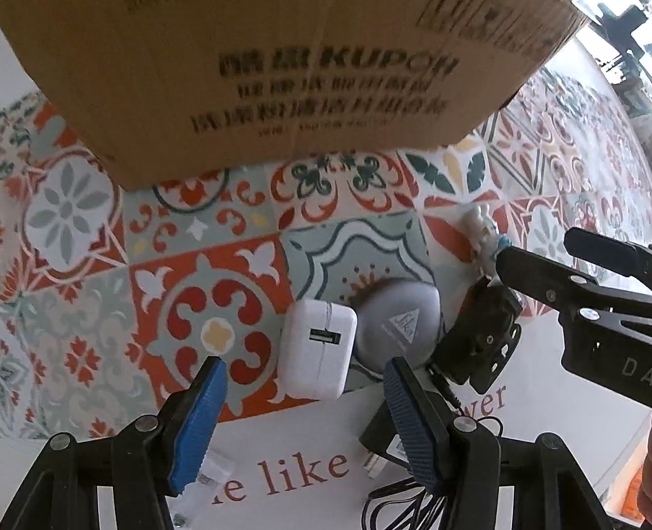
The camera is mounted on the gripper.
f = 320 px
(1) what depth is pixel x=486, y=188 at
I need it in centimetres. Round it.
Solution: Roughly 23 centimetres from the viewpoint.
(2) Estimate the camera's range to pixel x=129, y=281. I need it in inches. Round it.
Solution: Estimated at 6 inches.
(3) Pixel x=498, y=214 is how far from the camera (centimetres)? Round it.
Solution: That's 22 centimetres.
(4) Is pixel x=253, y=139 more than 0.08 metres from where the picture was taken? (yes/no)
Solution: yes
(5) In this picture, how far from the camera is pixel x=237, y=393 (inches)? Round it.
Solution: Roughly 6 inches.
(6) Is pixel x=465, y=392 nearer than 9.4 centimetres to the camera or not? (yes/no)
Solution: no
